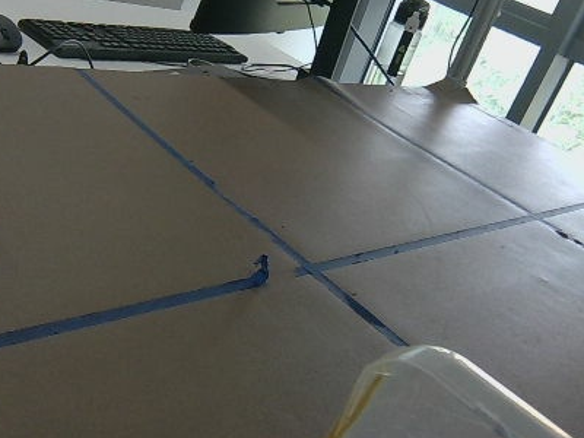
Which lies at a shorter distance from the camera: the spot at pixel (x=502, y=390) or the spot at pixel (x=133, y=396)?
The spot at pixel (x=502, y=390).
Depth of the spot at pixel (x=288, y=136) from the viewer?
Approximately 31.5 in.
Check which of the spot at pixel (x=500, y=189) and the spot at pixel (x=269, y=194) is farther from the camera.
The spot at pixel (x=500, y=189).
